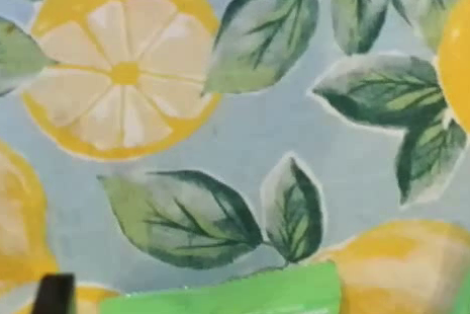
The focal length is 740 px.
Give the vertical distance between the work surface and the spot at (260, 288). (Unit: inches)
0.7
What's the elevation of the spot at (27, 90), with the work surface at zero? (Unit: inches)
0.0
